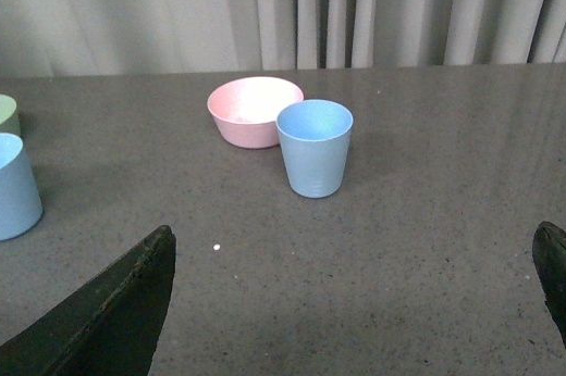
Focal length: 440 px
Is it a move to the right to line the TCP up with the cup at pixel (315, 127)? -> Nope
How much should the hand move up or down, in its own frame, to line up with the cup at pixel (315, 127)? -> Down: 155mm
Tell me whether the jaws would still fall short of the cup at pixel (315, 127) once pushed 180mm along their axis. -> Yep
